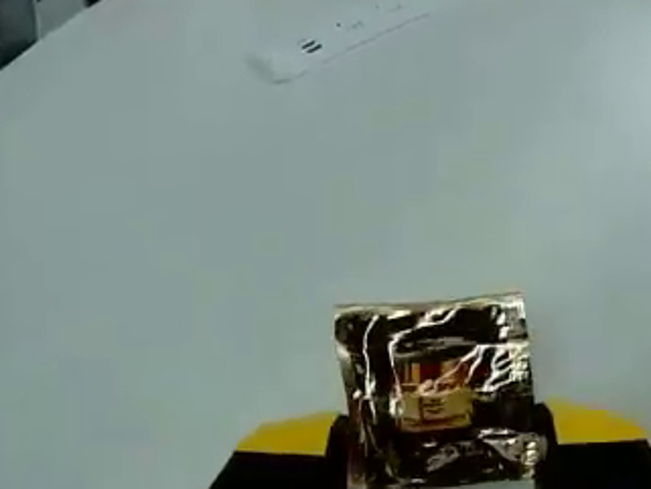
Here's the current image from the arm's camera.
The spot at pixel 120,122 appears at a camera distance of 0.320 meters.
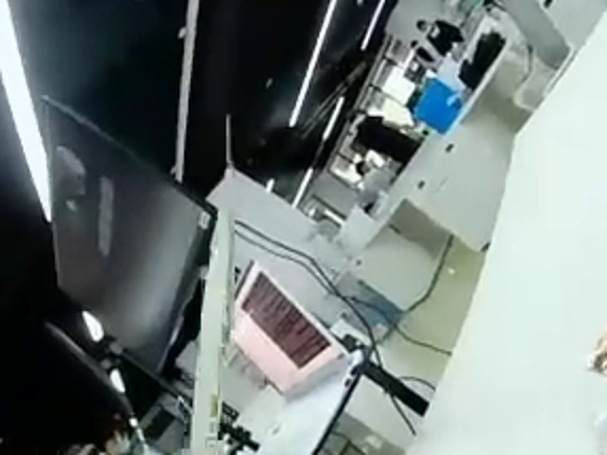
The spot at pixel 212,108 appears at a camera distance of 4.121 meters.
